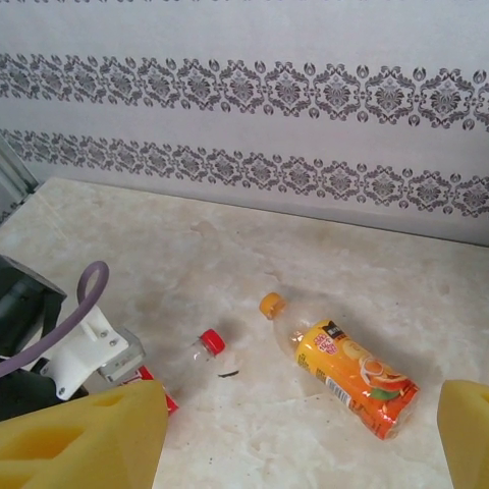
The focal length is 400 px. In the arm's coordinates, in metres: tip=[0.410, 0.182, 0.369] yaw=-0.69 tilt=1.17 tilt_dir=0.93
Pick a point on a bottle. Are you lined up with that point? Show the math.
Bottle: pixel (374, 391)
Spot straight below the gripper: below the picture
Offset right in the picture ≈ 0.034 m
Offset up in the picture ≈ 0.115 m
Picture right, in the arm's axes = (cos(yaw), sin(yaw)) = (cos(-0.69), sin(-0.69)) = (0.771, -0.637)
Picture up, in the arm's axes = (-sin(yaw), cos(yaw)) = (0.637, 0.771)
Move = offset right * picture right + offset up * picture up = 0.034 * (0.771, -0.637) + 0.115 * (0.637, 0.771) = (0.099, 0.067) m
Goal = tip + move = (0.410, 0.182) + (0.099, 0.067) = (0.509, 0.249) m
Distance to move = sqrt(0.099^2 + 0.067^2) = 0.120 m
Lined up (within 0.02 m)? 0.120 >= 0.02, so no
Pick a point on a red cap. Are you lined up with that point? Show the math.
Red cap: pixel (211, 338)
Spot straight below the gripper: below the picture
Offset right in the picture ≈ -0.142 m
Offset up in the picture ≈ 0.193 m
Picture right, in the arm's axes = (cos(yaw), sin(yaw)) = (cos(-0.69), sin(-0.69)) = (0.771, -0.637)
Picture up, in the arm's axes = (-sin(yaw), cos(yaw)) = (0.637, 0.771)
Move = offset right * picture right + offset up * picture up = -0.142 * (0.771, -0.637) + 0.193 * (0.637, 0.771) = (0.013, 0.239) m
Goal = tip + move = (0.410, 0.182) + (0.013, 0.239) = (0.423, 0.421) m
Distance to move = sqrt(0.013^2 + 0.239^2) = 0.239 m
Lined up (within 0.02 m)? 0.239 >= 0.02, so no
